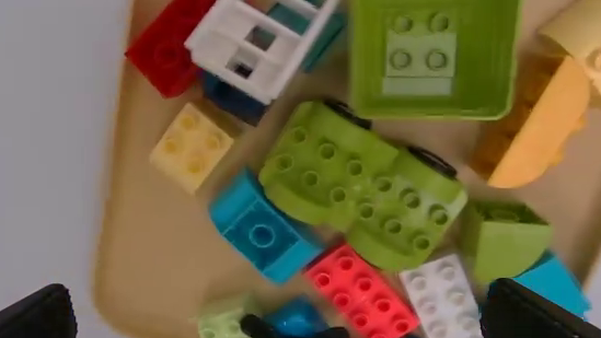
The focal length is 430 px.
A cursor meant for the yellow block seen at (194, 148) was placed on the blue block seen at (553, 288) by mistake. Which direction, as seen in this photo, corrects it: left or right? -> Left
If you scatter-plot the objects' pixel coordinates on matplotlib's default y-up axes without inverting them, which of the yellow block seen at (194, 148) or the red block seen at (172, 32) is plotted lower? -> The red block
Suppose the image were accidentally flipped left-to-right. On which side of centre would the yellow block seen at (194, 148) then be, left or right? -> Right
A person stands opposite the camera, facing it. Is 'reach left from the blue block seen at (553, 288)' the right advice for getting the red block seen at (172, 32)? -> No
